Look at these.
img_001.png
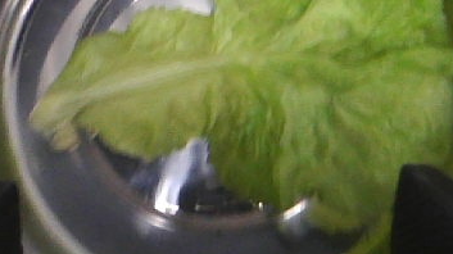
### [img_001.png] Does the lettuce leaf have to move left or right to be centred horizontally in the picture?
left

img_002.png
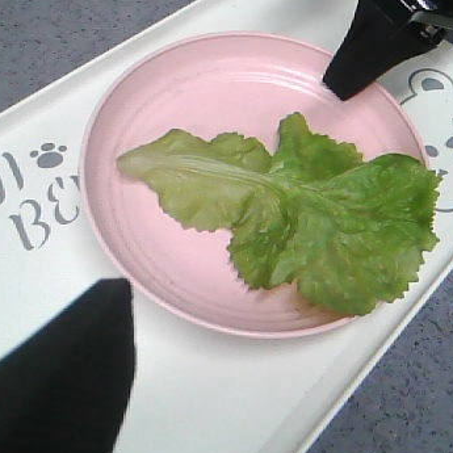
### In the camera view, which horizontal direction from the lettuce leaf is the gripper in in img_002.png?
left

